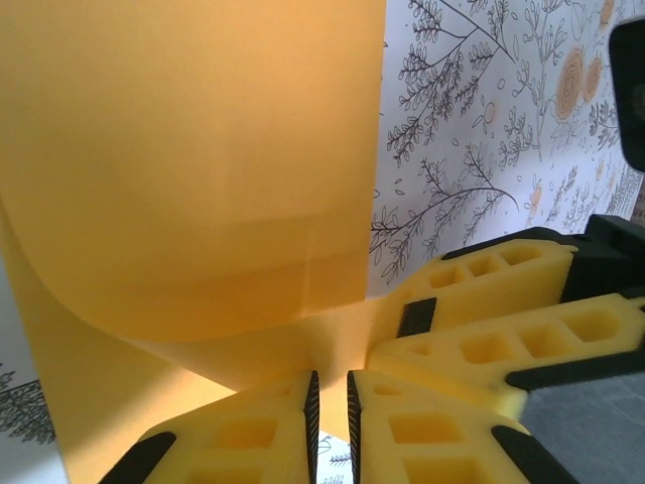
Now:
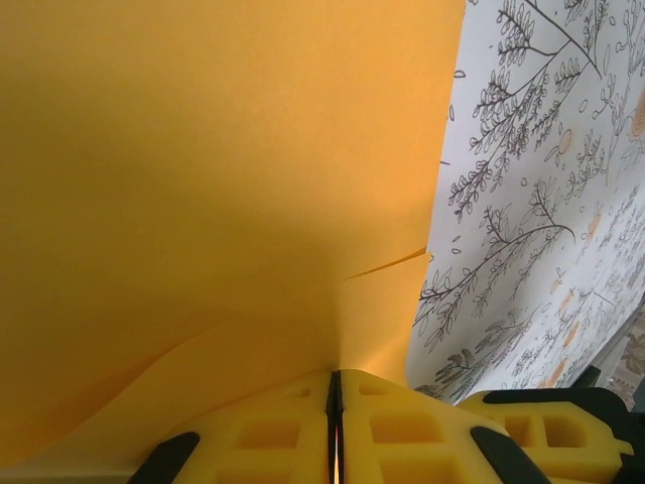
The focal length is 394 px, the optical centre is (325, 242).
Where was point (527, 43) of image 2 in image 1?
[438, 26]
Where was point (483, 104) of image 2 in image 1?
[406, 70]
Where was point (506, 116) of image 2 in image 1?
[429, 82]
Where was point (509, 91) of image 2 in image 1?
[428, 62]
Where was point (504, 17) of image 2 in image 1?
[414, 4]
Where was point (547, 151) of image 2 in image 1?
[473, 119]
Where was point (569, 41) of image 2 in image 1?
[477, 28]
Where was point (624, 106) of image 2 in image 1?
[543, 90]
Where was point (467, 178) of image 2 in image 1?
[400, 130]
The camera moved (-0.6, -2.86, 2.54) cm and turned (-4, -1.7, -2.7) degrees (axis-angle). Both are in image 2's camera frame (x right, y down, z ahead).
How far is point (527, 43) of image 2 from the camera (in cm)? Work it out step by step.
Same point in image 1: (438, 26)
Lens distortion: small
With the camera's turn undone = (438, 26) rotated by (4, 1.7, 2.7) degrees = (467, -7)
Shift in x = 467 - 527 = -60 px
Pixels from centre = 467 - 325 = 142 px
Depth = (focal length × move right - pixels from centre × move ahead) / shift = (394 × (-0.6) - 142 × 2.54) / (-60) = (-236.4 - 360.68) / (-60) = -597.08 / (-60) = 10.0 cm
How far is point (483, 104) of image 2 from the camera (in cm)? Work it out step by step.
Same point in image 1: (406, 70)
Lens distortion: small
With the camera's turn undone = (406, 70) rotated by (4, 1.7, 2.7) degrees = (430, 39)
Shift in y = 39 - 104 = -65 px
Pixels from centre = 39 - 242 = -203 px
Depth = (focal length × move down - pixels from centre × move ahead) / shift = (394 × (-2.86) - (-203) × 2.54) / (-65) = (-1126.84 - (-515.62)) / (-65) = -611.22 / (-65) = 9.4 cm
